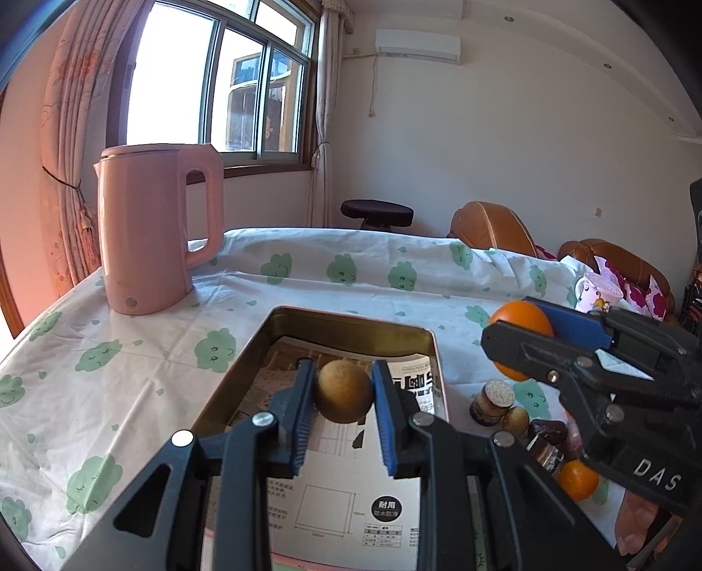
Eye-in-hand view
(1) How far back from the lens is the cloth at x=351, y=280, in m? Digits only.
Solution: 0.398
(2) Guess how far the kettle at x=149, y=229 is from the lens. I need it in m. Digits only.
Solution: 0.256
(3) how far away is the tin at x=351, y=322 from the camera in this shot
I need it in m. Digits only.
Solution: 0.244
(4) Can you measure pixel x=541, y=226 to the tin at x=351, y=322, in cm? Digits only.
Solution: 272.7
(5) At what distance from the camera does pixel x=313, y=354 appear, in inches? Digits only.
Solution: 10.0
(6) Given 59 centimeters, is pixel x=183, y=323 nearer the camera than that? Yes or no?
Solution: yes
